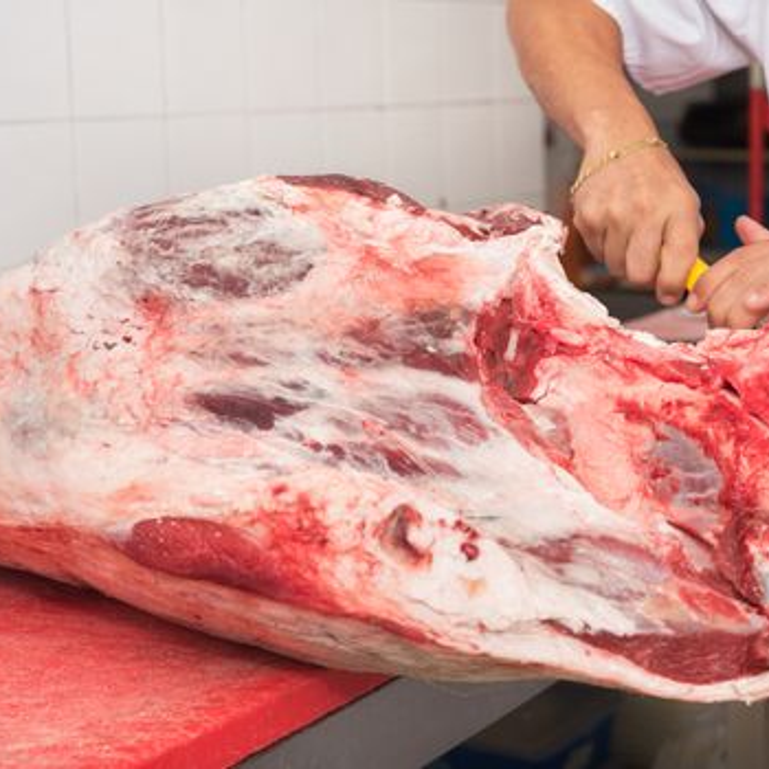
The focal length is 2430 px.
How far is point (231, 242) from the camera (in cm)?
138.6
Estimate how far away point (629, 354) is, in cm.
139.4
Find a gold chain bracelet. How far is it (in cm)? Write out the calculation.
Position in the image: (616, 157)
Edge pixels: (567, 192), (658, 137)
Size in pixels = √((658 − 567)² + (192 − 137)²) = 106 px
True size ≈ 7.2 cm
Distance = focal length × true size / size in pixels = 2430 × 7.2 / 106 = 165.1 cm
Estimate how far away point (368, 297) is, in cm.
137.8
